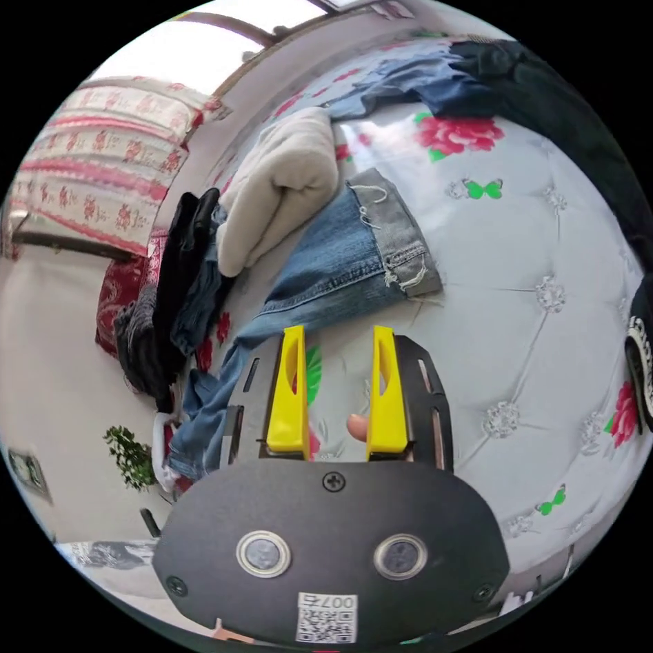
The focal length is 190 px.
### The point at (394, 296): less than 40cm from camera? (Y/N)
Y

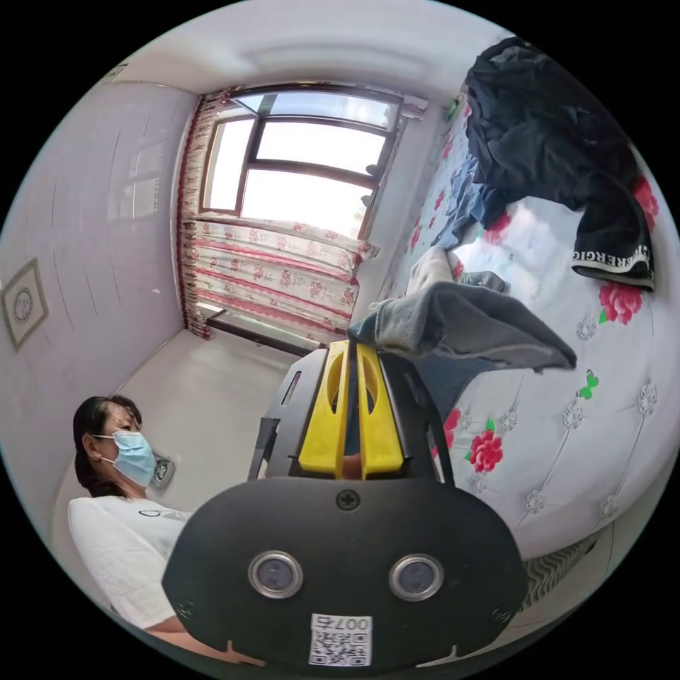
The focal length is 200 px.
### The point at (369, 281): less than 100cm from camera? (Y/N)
N

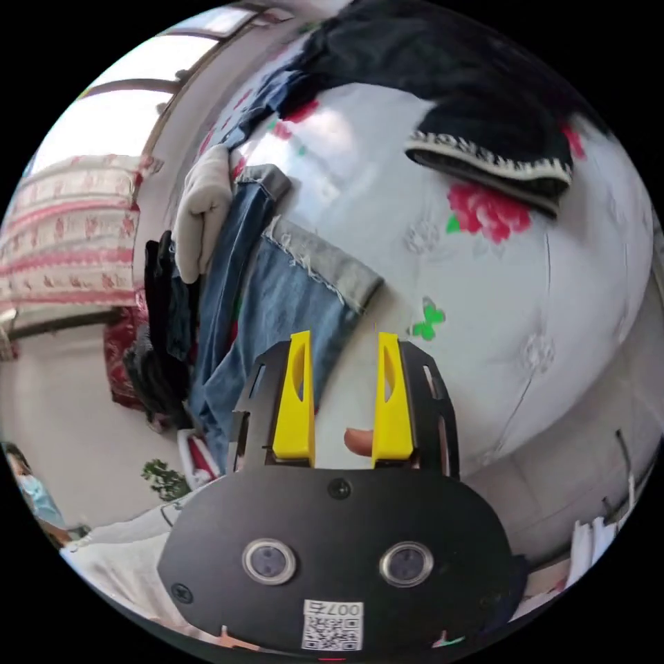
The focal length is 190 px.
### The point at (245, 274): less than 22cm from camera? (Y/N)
N

